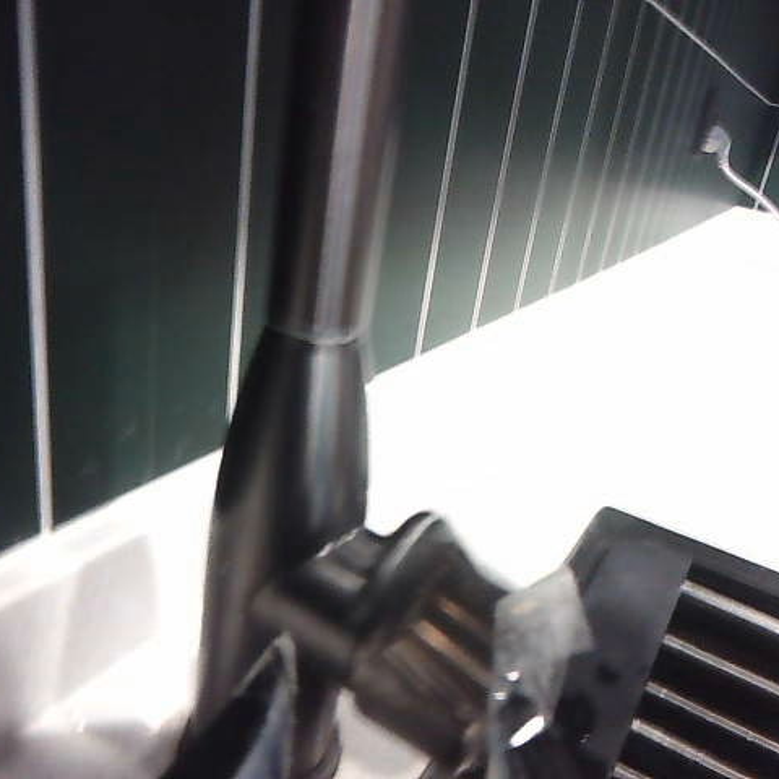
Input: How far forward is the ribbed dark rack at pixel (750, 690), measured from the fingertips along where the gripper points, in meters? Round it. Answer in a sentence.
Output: Along the tool axis, the ribbed dark rack at pixel (750, 690) sits beyond the tool tip by 0.18 meters.
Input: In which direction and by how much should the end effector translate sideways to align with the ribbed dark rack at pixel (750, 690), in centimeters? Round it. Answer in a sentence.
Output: With respect to the gripper tips, the lateral displacement of the ribbed dark rack at pixel (750, 690) is 15 centimeters to the right.
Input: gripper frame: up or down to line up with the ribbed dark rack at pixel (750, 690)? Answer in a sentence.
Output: To aim directly at the ribbed dark rack at pixel (750, 690), the end effector must shift, in its own frame, down.
